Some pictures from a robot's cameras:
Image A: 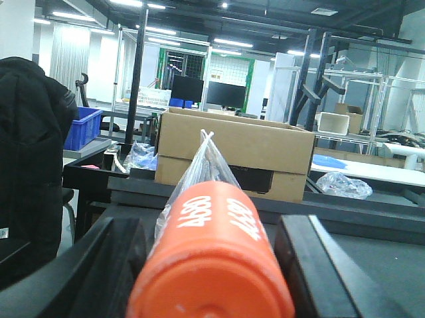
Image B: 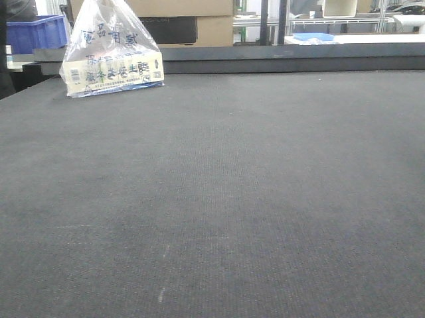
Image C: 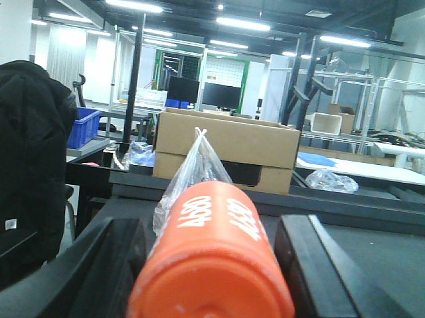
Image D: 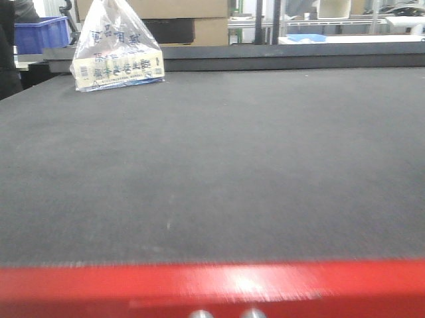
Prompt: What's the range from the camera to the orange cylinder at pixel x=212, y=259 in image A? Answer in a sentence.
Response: It's about 79 mm away.

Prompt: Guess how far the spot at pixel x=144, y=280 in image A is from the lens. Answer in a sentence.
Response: I'd say 81 mm.

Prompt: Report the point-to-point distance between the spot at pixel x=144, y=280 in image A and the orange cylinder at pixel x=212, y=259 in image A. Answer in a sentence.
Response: That's roughly 18 mm.

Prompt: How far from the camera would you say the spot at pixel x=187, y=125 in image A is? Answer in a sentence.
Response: I'd say 916 mm.

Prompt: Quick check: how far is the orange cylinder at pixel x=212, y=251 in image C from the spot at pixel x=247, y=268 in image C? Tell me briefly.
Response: Best guess: 9 mm.

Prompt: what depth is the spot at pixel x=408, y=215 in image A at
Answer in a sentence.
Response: Its depth is about 1082 mm.

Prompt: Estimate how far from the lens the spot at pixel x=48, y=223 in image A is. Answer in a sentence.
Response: The depth is 984 mm.

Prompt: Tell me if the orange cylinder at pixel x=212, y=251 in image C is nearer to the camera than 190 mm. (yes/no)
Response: Yes.

